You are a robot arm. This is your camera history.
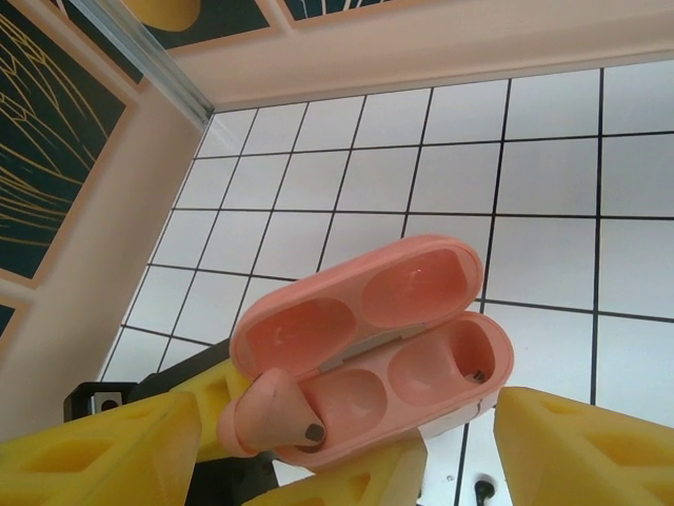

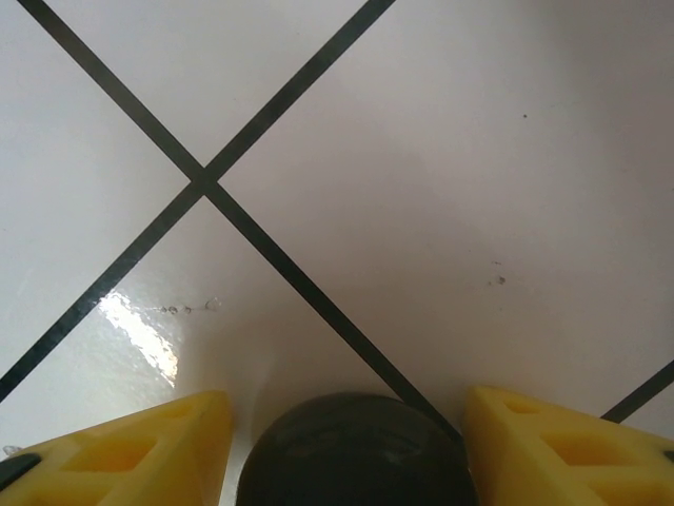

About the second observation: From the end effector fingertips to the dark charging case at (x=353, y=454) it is 23 millimeters.
